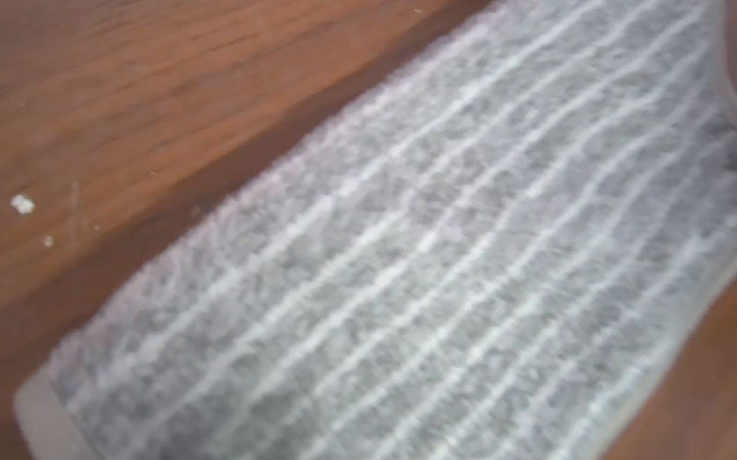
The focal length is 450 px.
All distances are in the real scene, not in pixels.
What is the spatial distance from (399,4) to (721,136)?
0.440ft

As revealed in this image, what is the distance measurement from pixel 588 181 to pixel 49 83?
174 millimetres

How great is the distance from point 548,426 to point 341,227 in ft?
0.280

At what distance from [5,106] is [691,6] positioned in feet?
0.801

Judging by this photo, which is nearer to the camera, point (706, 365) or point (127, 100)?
point (127, 100)

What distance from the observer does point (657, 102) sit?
188 mm

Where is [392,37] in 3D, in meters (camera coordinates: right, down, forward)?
(0.007, -0.064, 0.163)

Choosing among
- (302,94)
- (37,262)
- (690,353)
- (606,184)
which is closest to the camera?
(37,262)

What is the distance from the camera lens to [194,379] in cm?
10.7

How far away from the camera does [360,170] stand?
13.2 cm

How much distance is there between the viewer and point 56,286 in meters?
0.106

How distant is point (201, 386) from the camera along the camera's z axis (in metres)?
0.108

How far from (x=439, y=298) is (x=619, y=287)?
6.9cm

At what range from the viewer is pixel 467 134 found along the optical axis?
0.150 metres

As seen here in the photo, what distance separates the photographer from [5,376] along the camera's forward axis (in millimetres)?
98

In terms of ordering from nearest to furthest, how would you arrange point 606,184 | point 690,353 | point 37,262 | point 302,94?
point 37,262 → point 302,94 → point 606,184 → point 690,353

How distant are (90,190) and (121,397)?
0.053 meters

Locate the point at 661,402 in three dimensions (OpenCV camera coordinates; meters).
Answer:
(0.104, 0.058, 0.193)

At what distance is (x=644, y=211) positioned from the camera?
0.592 ft

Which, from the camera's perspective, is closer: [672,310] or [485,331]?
[485,331]

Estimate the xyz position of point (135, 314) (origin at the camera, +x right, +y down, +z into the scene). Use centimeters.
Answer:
(-5.7, 1.9, 10.2)

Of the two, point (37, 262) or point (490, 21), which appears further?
point (490, 21)

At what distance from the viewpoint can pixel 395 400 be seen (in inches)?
5.15
